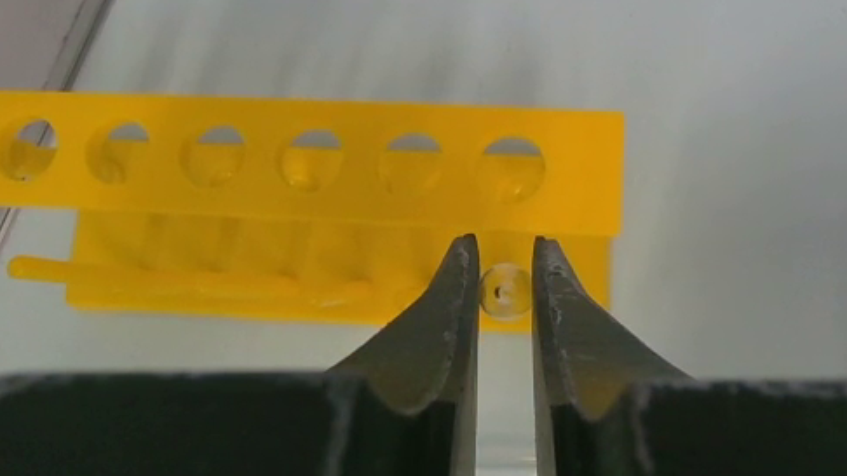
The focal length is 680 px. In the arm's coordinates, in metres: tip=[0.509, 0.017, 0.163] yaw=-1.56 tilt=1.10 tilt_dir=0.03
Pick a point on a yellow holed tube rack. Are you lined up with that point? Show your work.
Yellow holed tube rack: at (274, 210)
Where the gripper would land, going straight down: (531, 291)
Error right in the image ≈ -0.077 m
Error up in the image ≈ 0.022 m
Image right, in the arm's axes = (cos(yaw), sin(yaw)) = (cos(-1.56), sin(-1.56)) = (0.011, -1.000)
Image up, in the arm's axes = (-sin(yaw), cos(yaw)) = (1.000, 0.011)
Move = error right × image right + error up × image up = -0.077 × (0.011, -1.000) + 0.022 × (1.000, 0.011) = (0.021, 0.077) m
Goal = tip + move = (0.509, 0.017) + (0.021, 0.077) = (0.530, 0.094) m
Distance to move = √(0.021² + 0.077²) = 0.080 m
Lined up (within 0.02 m)? 0.080 ≥ 0.02, so no
